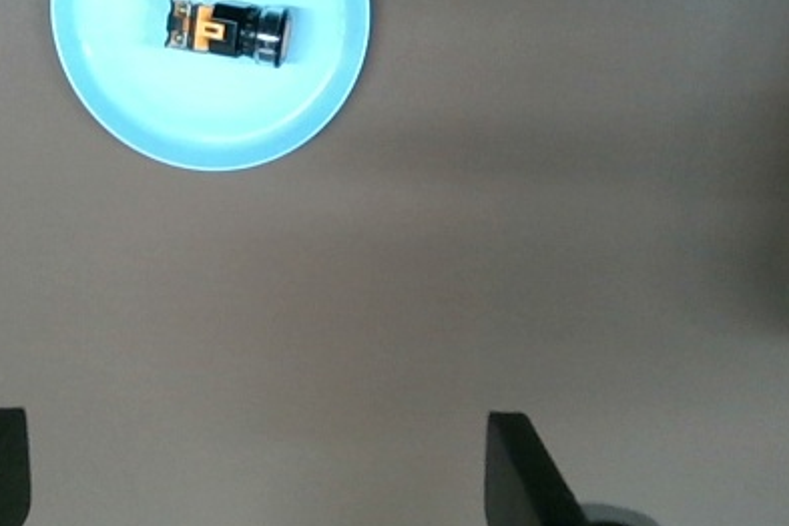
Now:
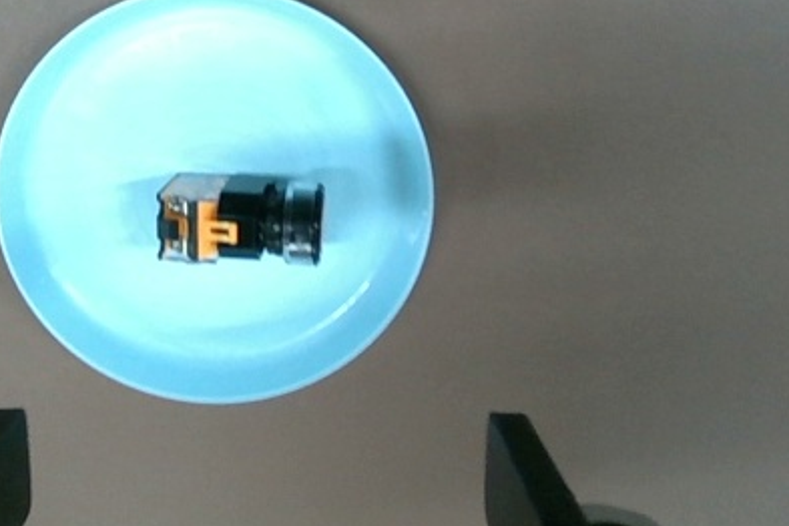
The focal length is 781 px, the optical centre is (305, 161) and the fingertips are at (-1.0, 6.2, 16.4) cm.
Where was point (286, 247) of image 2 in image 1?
[257, 51]
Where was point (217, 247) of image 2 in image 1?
[208, 42]
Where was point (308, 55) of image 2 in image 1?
out of view
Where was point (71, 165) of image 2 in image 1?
out of view
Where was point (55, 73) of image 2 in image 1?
out of view
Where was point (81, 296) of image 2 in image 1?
[103, 77]
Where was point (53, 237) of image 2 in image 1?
[89, 29]
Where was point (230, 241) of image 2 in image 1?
[217, 37]
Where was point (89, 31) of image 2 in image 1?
out of view
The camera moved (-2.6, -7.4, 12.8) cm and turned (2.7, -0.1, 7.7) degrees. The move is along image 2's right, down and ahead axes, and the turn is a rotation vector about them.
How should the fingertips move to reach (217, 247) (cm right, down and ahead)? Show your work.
Match in image 1: (208, 42)
Lens distortion: small
Corrected for the turn = (208, 42) rotated by (-2.7, 0.1, -7.7) degrees = (197, 93)
Shift in y = 93 − 247 = -154 px
Pixels from centre = 93 − 161 = -68 px
Depth = (focal length × move down − pixels from centre × move ahead) ÷ shift = (781 × (-7.4) − (-68) × 12.8) ÷ (-154) = (-5779.4 − (-870.4)) ÷ (-154) = -4909 ÷ (-154) = 31.9 cm
Right of the camera = (x − centre x) × depth ÷ focal length = (217 − 305) × 31.9 ÷ 781 = -3.6 cm
Down from the camera = (y − centre y) × depth ÷ focal length = (247 − 161) × 31.9 ÷ 781 = 3.5 cm
From the fingertips = (right, down, depth) − fingertips = (-3.6, 3.5, 31.9) − (-1.0, 6.2, 16.4) = (-2.6, -2.7, 15.5) cm
Between the fingers? no
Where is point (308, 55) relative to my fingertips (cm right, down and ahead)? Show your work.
Match in image 1: out of view, so can't triangulate
Depth ≈ 32.4 cm
Right of the camera = (x − centre x) × depth ÷ focal length = (308 − 305) × 32.4 ÷ 781 = 0.1 cm
Down from the camera = (y − centre y) × depth ÷ focal length = (55 − 161) × 32.4 ÷ 781 = -4.4 cm
From the fingertips = (right, down, depth) − fingertips = (0.1, -4.4, 32.4) − (-1.0, 6.2, 16.4) = (1.1, -10.6, 16.0) cm
Between the fingers? no
